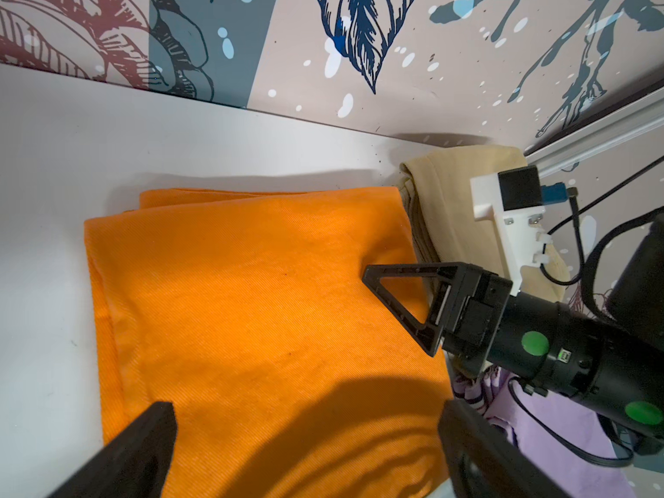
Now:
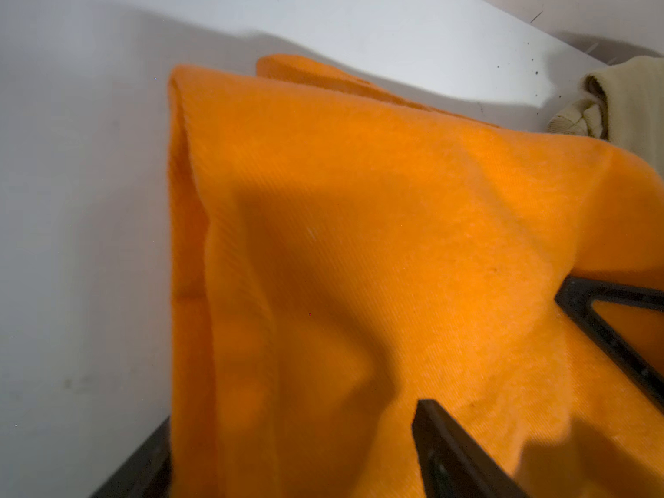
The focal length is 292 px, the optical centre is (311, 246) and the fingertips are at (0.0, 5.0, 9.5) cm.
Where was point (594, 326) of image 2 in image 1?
[379, 294]
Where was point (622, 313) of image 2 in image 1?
[400, 282]
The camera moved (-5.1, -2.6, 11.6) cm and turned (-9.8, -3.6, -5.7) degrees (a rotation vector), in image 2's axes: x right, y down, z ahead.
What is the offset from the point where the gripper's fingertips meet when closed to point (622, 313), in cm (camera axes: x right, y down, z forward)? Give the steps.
In image 1: (400, 282)
Lens distortion: small
With the camera's turn undone = (400, 282) rotated by (9.8, 3.6, 5.7) degrees = (418, 242)
Shift in x = 418 - 622 = -204 px
Pixels from centre = 418 - 311 = 107 px
Depth = (focal length * move right - pixels from centre * move ahead) / shift = (292 * (-5.1) - 107 * 11.6) / (-204) = (-1489.2 - 1241.2) / (-204) = -2730.4 / (-204) = 13.4 cm
Right of the camera ≈ 14.4 cm
Down from the camera ≈ 2.9 cm
Offset = (right, down, depth) - fingertips = (14.4, 2.9, 13.4) - (0.0, 5.0, 9.5) = (14.4, -2.1, 3.9) cm
Would closing now pinch that exact spot? no
